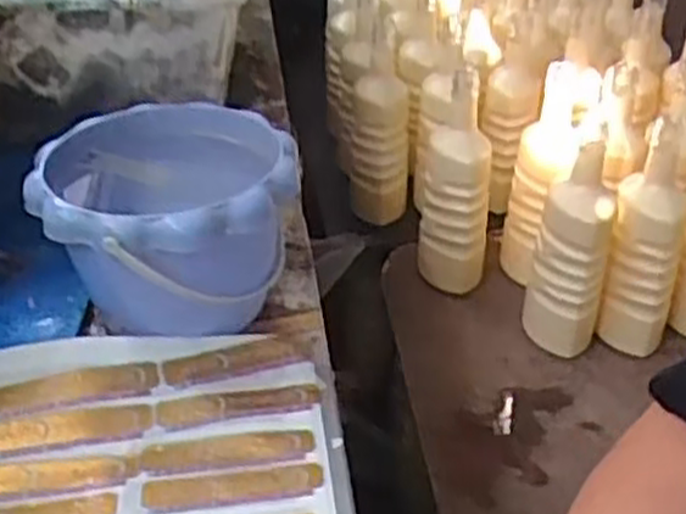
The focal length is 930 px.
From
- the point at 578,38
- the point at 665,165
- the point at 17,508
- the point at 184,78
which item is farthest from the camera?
the point at 578,38

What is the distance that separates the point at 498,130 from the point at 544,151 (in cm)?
7.4

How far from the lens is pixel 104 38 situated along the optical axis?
2.374 ft

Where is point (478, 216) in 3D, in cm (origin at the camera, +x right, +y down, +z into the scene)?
(15.5, -4.7, 106.6)

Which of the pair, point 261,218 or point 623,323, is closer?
point 261,218

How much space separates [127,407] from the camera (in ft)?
1.738

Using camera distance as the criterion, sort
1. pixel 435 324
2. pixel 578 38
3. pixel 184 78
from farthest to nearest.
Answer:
1. pixel 578 38
2. pixel 435 324
3. pixel 184 78

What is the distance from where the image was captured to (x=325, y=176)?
125.0 centimetres

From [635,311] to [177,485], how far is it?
63.8 cm

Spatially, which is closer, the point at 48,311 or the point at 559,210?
the point at 48,311

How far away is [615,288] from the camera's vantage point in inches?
38.08

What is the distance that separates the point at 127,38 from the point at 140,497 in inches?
15.22

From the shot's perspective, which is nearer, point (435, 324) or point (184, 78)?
point (184, 78)

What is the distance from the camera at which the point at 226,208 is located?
510 mm

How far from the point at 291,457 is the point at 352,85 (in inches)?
32.53

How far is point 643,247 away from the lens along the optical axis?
37.22 inches

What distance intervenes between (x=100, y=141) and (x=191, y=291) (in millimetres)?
135

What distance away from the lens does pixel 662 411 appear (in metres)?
0.341

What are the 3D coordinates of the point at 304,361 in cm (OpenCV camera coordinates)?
(-2.4, 6.3, 57.0)

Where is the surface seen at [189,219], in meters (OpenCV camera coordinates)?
(-0.081, -0.020, 0.500)

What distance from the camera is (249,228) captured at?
1.710 ft

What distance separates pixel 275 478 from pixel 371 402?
631mm

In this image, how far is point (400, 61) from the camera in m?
1.264
